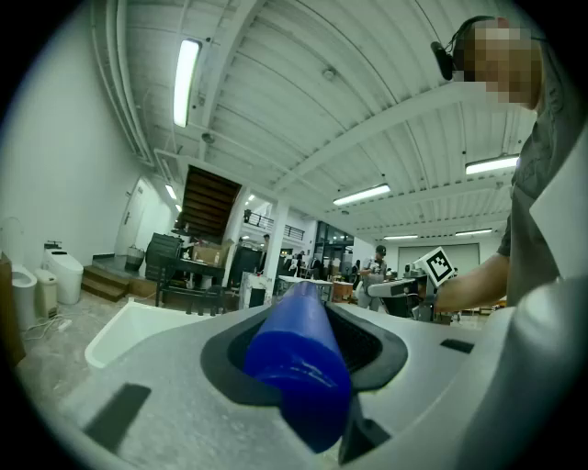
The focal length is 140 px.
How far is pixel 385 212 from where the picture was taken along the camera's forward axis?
11.419 ft

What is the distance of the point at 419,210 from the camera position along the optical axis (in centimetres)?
296.7

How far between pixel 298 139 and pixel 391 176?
1.79m

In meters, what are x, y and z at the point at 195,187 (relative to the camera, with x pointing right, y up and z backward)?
(-2.544, 1.166, -2.890)

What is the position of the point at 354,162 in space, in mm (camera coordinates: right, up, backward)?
(945, 1217, -2109)

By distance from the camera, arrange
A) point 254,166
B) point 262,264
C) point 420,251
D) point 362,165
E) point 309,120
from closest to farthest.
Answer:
point 309,120, point 362,165, point 254,166, point 262,264, point 420,251

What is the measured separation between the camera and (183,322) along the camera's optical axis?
2.536 ft

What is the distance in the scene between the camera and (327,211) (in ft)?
13.63

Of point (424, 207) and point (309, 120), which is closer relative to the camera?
point (309, 120)

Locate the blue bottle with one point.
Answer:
(299, 358)

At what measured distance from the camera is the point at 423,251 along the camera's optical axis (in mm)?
4444

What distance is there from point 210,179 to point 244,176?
96.0cm

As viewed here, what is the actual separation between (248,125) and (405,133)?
7.193ft

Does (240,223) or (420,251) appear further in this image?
(420,251)

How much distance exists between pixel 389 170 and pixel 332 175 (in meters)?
1.05

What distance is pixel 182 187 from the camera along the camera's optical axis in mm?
3534

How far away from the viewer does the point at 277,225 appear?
320.0cm

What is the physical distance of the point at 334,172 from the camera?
2.44 metres
